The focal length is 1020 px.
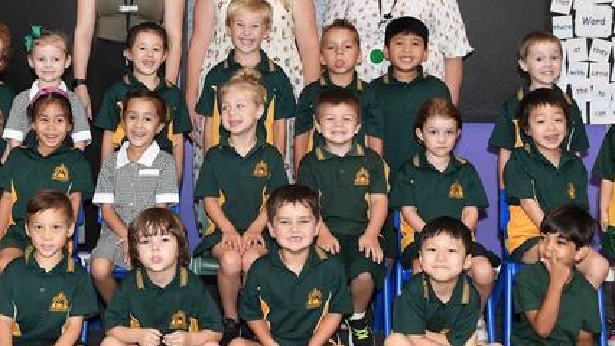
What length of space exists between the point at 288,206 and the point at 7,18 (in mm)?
2104

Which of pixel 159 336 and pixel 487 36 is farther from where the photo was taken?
pixel 487 36

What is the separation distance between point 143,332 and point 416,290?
894 millimetres

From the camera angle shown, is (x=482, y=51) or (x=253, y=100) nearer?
(x=253, y=100)

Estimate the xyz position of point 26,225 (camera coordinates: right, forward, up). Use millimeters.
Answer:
(-954, 3437, -179)

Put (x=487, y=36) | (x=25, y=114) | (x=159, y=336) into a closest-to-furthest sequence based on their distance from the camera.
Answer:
1. (x=159, y=336)
2. (x=25, y=114)
3. (x=487, y=36)

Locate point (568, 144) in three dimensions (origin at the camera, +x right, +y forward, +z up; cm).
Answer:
(103, 408, 11)

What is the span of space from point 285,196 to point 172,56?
3.64 feet

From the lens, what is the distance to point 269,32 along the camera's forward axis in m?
4.23

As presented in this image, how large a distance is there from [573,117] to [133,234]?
6.13ft

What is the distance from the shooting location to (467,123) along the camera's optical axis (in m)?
5.05

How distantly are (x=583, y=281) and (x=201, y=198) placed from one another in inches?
55.0

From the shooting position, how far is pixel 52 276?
11.0ft

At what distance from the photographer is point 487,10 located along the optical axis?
4.96 m

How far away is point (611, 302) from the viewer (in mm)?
4771

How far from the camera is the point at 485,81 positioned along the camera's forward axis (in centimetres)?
502

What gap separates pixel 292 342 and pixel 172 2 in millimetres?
1642

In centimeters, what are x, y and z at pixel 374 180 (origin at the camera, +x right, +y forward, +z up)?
(25, 382, -3)

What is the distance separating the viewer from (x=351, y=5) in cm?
443

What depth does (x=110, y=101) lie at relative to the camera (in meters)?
4.02

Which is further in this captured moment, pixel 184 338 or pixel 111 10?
pixel 111 10

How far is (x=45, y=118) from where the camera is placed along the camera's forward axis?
377cm

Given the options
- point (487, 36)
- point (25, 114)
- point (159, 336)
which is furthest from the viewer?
point (487, 36)
